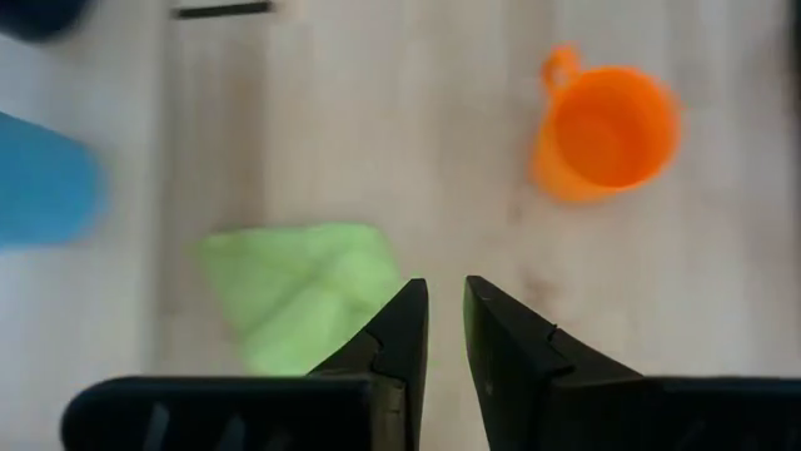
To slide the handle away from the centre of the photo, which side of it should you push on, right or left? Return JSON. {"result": "left"}
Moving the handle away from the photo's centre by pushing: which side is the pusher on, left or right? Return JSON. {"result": "left"}
